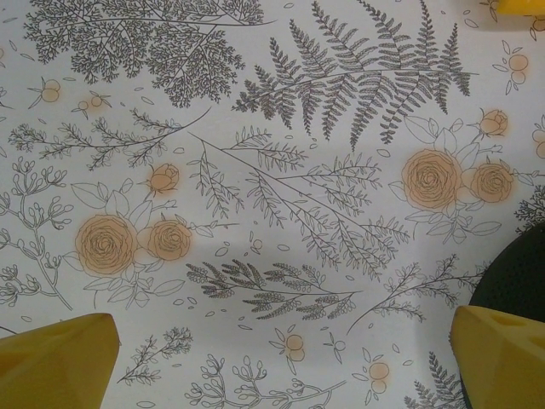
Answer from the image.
> Report the depth value at point (227, 257). Answer in mm. Answer in a sentence.
The distance from the camera to point (227, 257) comes out to 214 mm.
> What's the z-distance of point (356, 118) from the camera in mm? Answer in a sentence.
Measured from the camera, point (356, 118) is 218 mm away.
> Need depth of point (18, 280) from the camera. Answer in mm. Answer in a sentence.
The distance between the lens and point (18, 280) is 211 mm.
